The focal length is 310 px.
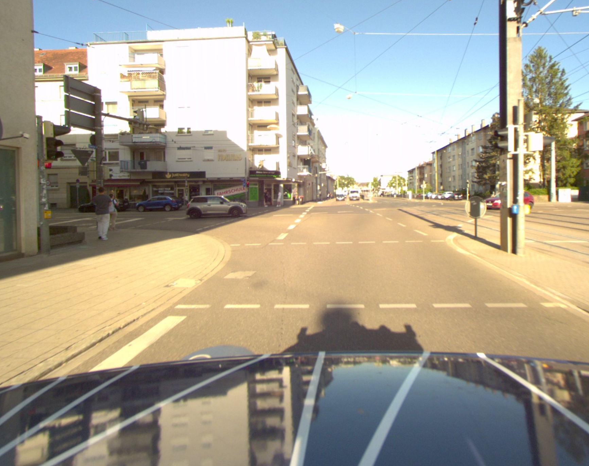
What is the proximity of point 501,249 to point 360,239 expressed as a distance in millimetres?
4547

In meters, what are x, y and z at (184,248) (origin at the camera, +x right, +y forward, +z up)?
(-3.42, 10.26, -0.44)

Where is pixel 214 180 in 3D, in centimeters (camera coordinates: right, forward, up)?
(-843, 3375, 578)

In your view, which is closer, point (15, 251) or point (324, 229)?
point (15, 251)

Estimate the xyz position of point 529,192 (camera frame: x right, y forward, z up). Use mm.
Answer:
(31094, 37913, 5334)

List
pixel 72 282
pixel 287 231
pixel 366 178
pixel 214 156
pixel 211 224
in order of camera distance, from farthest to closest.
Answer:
pixel 366 178
pixel 214 156
pixel 211 224
pixel 287 231
pixel 72 282

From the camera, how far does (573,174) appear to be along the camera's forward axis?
114 feet

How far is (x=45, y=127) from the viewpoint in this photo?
25.1ft

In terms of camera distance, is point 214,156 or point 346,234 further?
point 214,156

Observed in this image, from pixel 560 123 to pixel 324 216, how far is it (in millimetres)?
33869

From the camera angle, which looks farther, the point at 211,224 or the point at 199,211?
the point at 199,211

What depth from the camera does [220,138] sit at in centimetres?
3296

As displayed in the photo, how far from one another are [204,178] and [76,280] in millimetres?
28533

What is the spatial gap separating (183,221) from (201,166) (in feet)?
52.9

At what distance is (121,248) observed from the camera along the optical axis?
10236 millimetres

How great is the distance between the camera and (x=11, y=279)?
6842 mm

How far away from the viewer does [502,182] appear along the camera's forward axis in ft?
22.0

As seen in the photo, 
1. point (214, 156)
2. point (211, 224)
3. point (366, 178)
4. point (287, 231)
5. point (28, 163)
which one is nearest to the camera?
point (28, 163)

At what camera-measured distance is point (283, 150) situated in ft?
114

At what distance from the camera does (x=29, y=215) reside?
8201 mm

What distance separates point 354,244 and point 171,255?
17.5 ft

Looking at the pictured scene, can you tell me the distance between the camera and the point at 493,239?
9836 millimetres

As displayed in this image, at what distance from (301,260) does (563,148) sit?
44.9 m
